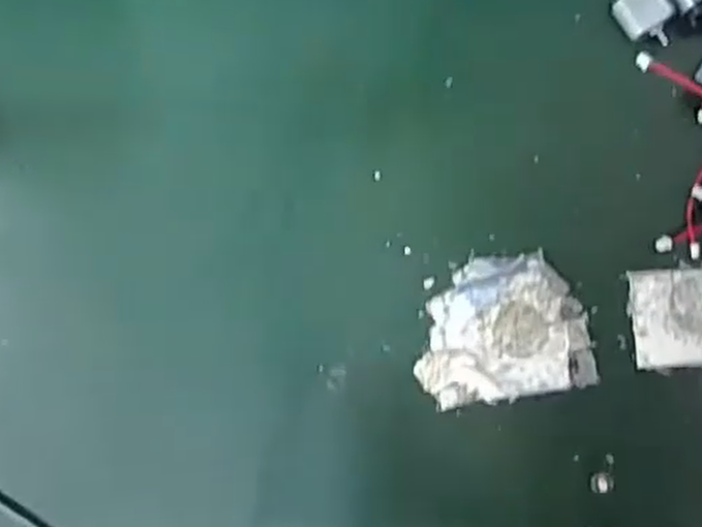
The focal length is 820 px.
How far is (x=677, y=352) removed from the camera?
29.5 centimetres

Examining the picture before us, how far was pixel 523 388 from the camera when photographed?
0.309 m

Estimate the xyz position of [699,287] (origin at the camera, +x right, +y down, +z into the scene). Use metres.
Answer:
(0.131, 0.009, 0.293)

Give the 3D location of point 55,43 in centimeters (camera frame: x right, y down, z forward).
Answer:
(-12.6, -9.5, 36.6)

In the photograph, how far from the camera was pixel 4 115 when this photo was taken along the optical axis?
0.373 metres

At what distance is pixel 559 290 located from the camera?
305 millimetres

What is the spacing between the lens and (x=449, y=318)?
317 millimetres

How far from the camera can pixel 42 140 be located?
371mm

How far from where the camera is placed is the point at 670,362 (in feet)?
0.968

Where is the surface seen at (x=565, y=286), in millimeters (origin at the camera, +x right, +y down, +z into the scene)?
(82, 9, 305)

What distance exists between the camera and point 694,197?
0.293m

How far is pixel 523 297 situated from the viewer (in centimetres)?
30.8
